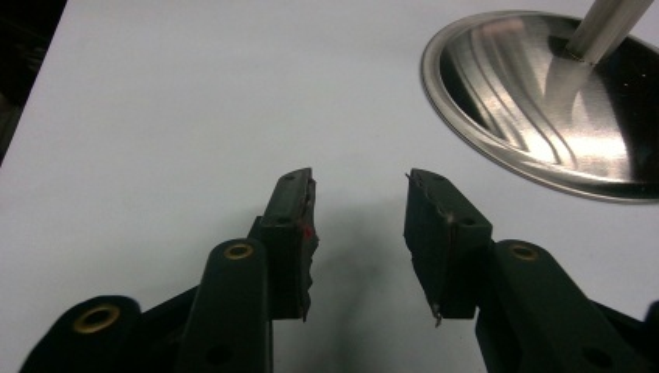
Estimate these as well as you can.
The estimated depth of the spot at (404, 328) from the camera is 10.2 cm.
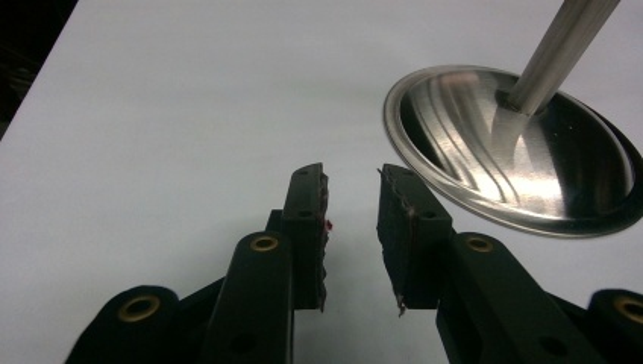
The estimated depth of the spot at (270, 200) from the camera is 14.4 cm.
